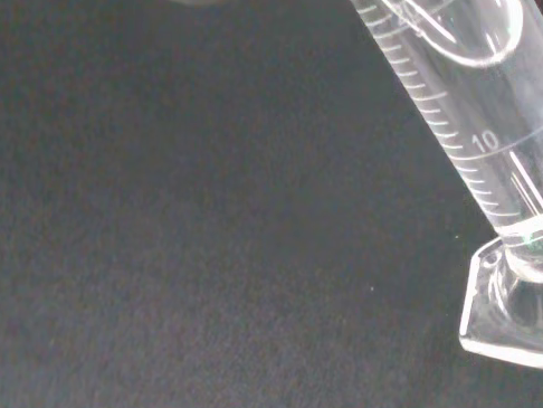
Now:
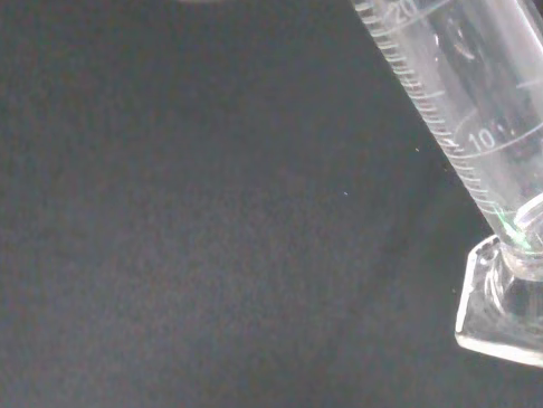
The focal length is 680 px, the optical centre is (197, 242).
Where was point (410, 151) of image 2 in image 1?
[448, 238]
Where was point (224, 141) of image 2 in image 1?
[223, 224]
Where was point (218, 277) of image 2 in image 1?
[219, 388]
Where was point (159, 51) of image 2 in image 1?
[148, 122]
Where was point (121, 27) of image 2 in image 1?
[105, 96]
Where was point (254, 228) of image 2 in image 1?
[261, 328]
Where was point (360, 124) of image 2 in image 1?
[385, 206]
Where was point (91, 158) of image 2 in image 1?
[69, 242]
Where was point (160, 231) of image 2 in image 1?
[149, 330]
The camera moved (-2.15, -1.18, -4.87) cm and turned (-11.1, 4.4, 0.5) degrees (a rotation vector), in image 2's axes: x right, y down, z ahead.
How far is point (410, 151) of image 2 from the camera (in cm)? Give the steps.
In image 1: (448, 238)
Lens distortion: small
Corrected for the turn = (448, 238) rotated by (11.1, -4.4, -0.5) degrees = (394, 104)
Disparity in y = 104 - 151 = -47 px
Pixels from centre = 104 - 242 = -138 px
Depth = (focal length * move down - pixels from centre * move ahead) / disparity = (680 * (-1.18) - (-138) * (-4.87)) / (-47) = (-802.4 - 672.06) / (-47) = -1474.46 / (-47) = 31.4 cm
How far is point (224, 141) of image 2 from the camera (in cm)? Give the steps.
In image 1: (223, 224)
Lens distortion: small
Corrected for the turn = (223, 224) rotated by (11.1, -4.4, -0.5) degrees = (170, 90)
Disparity in x = 170 - 224 = -54 px
Pixels from centre = 170 - 197 = -27 px
Depth = (focal length * move right - pixels from centre * move ahead) / disparity = (680 * (-2.15) - (-27) * (-4.87)) / (-54) = (-1462 - 131.49) / (-54) = -1593.49 / (-54) = 29.5 cm
